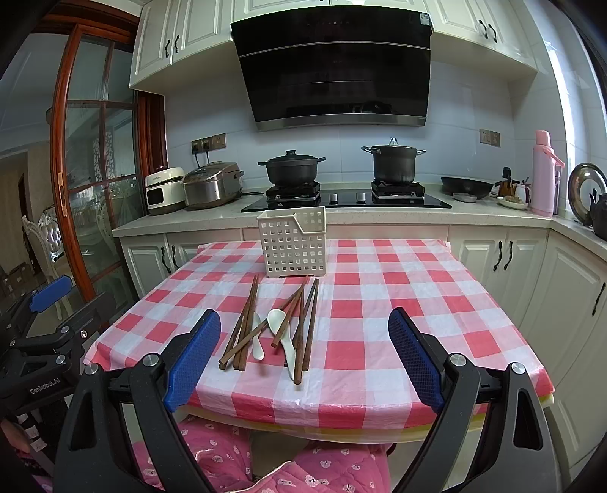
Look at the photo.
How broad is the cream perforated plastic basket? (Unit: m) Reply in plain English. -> Approximately 0.145 m.
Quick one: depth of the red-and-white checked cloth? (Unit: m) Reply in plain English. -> I'd say 0.368 m.
